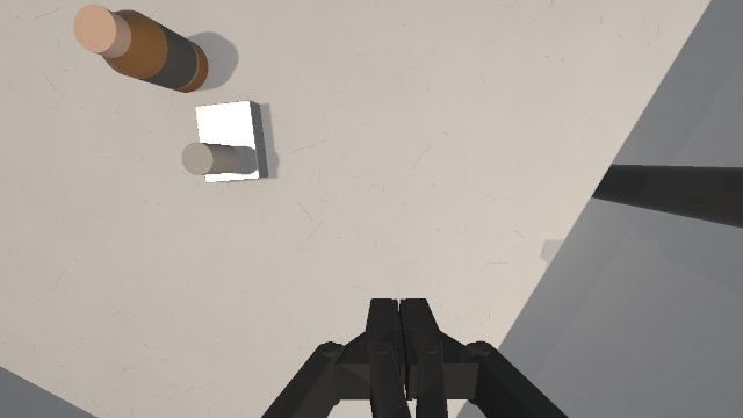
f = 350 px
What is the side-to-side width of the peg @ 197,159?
2.5 cm
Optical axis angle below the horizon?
81°
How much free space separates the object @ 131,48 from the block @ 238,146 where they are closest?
2.1 cm
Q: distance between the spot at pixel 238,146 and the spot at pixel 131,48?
10.0 cm
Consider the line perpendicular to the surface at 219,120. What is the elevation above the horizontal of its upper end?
90°
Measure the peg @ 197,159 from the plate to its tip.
4.4 cm
